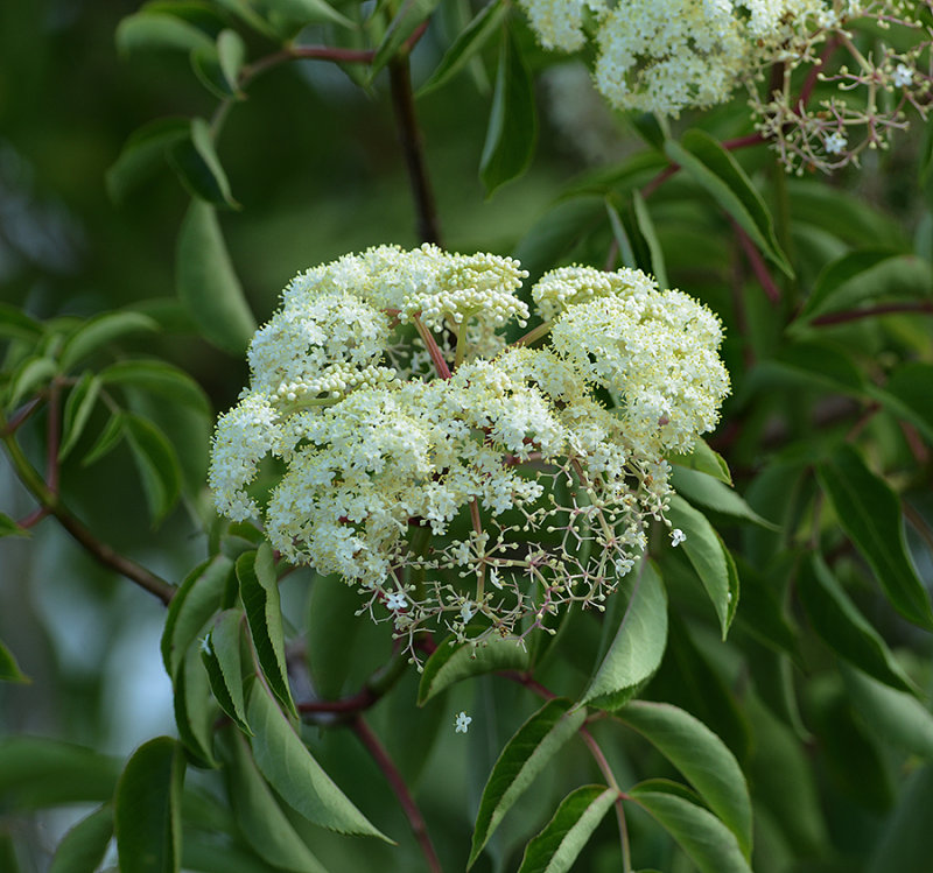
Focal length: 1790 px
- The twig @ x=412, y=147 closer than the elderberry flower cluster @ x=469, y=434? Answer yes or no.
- no
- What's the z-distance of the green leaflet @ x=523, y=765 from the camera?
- 0.549 m
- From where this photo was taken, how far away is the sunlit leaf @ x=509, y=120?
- 0.669 m
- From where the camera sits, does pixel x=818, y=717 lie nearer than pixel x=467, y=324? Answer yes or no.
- no
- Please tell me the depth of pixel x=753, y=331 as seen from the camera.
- 0.767 m
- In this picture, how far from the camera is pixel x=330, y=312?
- 0.547 m
